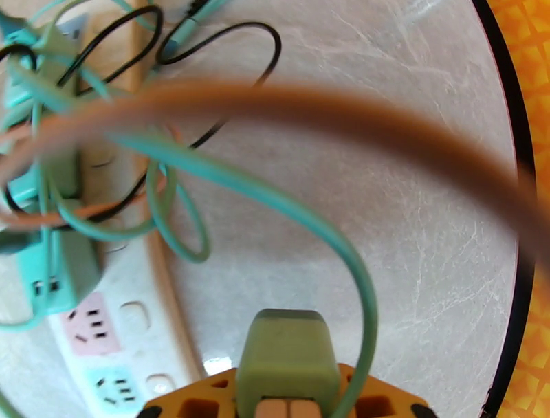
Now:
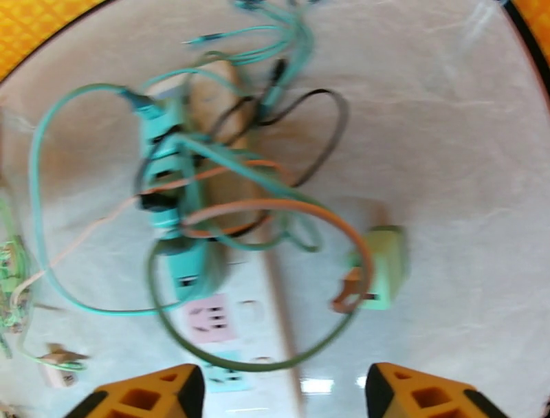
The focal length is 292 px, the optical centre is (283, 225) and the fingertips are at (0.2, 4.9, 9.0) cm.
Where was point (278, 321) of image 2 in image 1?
[170, 328]
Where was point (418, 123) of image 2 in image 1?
[359, 78]
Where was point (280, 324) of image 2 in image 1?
[173, 332]
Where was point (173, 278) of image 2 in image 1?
[26, 283]
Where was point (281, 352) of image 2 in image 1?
[179, 367]
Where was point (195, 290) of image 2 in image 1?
[46, 302]
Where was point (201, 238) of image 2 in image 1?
[47, 227]
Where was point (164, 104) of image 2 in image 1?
[40, 30]
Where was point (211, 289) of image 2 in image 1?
[71, 296]
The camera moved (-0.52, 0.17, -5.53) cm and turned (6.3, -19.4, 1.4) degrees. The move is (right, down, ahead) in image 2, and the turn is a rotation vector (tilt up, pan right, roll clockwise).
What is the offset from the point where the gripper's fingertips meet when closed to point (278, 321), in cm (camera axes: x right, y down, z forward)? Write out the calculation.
Same point in image 1: (170, 328)
Lens distortion: too large to triangulate
Depth ≈ 19.1 cm
Right of the camera ≈ -0.3 cm
Down from the camera ≈ 6.5 cm
From the fingertips = (right, down, depth) − fingertips = (-0.3, 6.5, 19.1) − (0.2, 4.9, 9.0) = (-0.5, 1.6, 10.1) cm
Between the fingers? no
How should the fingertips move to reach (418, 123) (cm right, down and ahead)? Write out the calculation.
Same point in image 1: (359, 78)
Lens distortion: too large to triangulate
Depth ≈ 21.3 cm
Right of the camera ≈ 11.4 cm
Down from the camera ≈ -8.6 cm
From the fingertips = (right, down, depth) − fingertips = (11.4, -8.6, 21.3) − (0.2, 4.9, 9.0) = (11.2, -13.5, 12.3) cm
Between the fingers? no
